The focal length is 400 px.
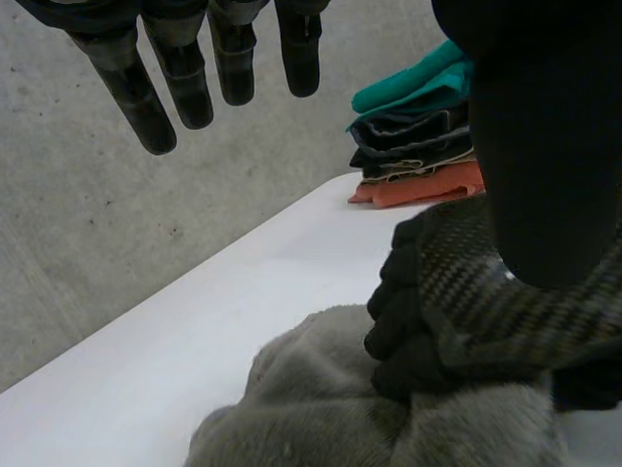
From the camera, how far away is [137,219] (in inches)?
25.87

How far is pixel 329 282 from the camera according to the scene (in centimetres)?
47.0

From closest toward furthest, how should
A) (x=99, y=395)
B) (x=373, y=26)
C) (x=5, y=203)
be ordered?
1. (x=99, y=395)
2. (x=5, y=203)
3. (x=373, y=26)

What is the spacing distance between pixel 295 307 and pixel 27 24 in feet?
1.791

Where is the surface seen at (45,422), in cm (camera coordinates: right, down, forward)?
(-28.1, 20.0, 41.4)

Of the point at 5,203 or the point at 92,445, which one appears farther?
the point at 5,203

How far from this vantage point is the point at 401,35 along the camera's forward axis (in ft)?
3.911

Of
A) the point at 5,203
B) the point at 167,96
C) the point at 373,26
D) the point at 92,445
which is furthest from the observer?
the point at 373,26

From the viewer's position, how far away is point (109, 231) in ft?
2.053

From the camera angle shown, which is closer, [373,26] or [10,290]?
[10,290]

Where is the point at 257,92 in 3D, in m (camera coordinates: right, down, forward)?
(-0.112, -0.296, 0.825)

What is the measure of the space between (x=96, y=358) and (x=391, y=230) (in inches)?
16.85

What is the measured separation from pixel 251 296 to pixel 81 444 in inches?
9.13

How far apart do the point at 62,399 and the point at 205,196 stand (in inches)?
15.90

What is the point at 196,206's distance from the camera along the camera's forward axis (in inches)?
28.79

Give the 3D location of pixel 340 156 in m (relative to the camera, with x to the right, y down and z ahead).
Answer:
(0.075, -0.196, 1.008)

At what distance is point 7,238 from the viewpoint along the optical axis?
0.535m

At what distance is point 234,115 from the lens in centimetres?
78.7

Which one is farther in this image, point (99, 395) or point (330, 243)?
point (330, 243)

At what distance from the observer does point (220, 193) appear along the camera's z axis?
30.20 inches

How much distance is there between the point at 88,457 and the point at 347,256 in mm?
342

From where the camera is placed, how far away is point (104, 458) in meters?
0.325

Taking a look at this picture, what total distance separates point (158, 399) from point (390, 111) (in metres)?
0.451
